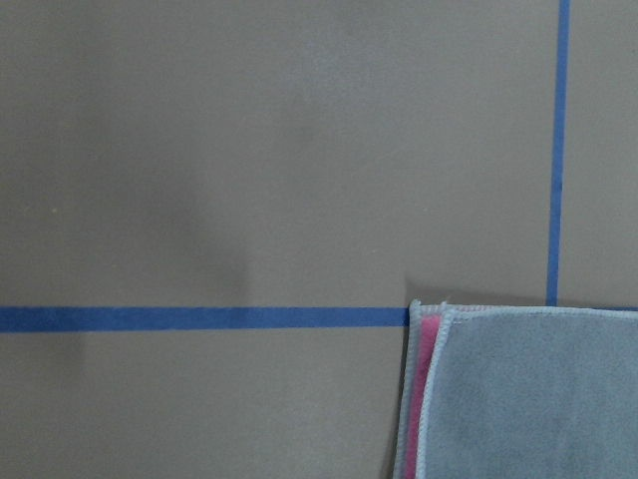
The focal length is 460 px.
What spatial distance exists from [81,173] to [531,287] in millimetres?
260

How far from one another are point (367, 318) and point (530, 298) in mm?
118

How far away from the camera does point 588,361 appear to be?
30.9 centimetres

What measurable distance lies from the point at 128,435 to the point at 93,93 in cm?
14.5

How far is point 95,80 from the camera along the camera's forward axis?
191 millimetres

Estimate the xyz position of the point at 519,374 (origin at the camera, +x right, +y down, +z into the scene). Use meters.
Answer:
(0.123, 0.082, 0.284)

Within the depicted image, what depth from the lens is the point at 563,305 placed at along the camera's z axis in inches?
11.96

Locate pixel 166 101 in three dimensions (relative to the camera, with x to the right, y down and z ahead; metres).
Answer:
(-0.066, -0.061, 0.202)

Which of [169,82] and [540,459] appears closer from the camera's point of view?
[169,82]

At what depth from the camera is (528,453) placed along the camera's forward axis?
287 millimetres

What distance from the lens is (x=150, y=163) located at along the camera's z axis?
20.0 cm

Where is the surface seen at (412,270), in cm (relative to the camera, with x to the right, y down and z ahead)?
(5.1, 1.6, 25.5)

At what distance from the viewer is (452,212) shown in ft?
0.871

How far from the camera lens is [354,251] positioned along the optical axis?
0.790 ft

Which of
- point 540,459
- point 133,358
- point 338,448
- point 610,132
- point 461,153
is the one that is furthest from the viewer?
point 610,132

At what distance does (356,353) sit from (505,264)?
0.367 feet

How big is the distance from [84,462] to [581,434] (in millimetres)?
300

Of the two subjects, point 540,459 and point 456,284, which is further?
point 540,459

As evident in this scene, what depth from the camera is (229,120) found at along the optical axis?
21.3cm

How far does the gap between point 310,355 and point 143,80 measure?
0.149 metres

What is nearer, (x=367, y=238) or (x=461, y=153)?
(x=367, y=238)

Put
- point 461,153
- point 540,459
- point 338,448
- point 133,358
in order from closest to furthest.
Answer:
point 133,358
point 338,448
point 461,153
point 540,459

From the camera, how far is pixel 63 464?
0.618 ft
